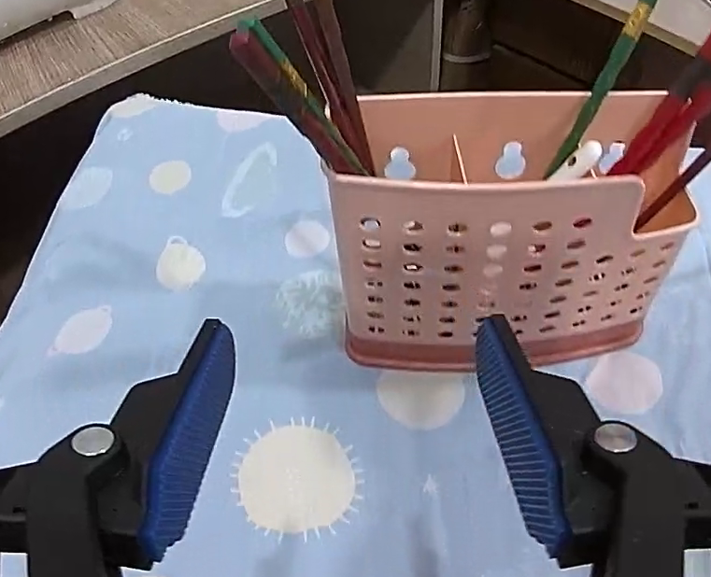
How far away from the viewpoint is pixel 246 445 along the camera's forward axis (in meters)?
0.309

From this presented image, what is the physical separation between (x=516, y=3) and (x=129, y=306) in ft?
2.486

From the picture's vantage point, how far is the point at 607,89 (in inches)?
9.84

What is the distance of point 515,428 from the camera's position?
9.7 centimetres

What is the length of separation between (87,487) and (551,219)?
0.705 feet

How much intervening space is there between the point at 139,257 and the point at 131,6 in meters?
0.338

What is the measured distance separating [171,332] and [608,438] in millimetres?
314

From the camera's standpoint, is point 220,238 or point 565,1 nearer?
point 220,238

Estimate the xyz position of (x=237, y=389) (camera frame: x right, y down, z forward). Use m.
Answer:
(-0.068, 0.061, 0.331)

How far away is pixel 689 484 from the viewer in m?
0.073

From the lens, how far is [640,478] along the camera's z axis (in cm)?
7.1

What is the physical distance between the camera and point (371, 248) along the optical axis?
266 millimetres

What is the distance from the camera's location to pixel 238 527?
0.281 m

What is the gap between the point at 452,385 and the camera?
329 mm

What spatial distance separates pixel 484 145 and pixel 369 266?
0.087 metres

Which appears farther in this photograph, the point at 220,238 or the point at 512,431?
the point at 220,238

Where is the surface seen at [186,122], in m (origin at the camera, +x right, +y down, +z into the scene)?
(-0.146, -0.139, 0.464)

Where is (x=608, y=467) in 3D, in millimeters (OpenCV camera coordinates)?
(36, 27, 76)

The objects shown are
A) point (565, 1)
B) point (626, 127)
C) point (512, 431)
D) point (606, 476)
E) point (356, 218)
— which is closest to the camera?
point (606, 476)

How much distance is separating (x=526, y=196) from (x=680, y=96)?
0.076 m

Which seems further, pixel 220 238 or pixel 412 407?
pixel 220 238

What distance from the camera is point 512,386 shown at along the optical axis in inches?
3.94

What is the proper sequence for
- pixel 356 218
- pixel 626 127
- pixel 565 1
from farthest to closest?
pixel 565 1
pixel 626 127
pixel 356 218
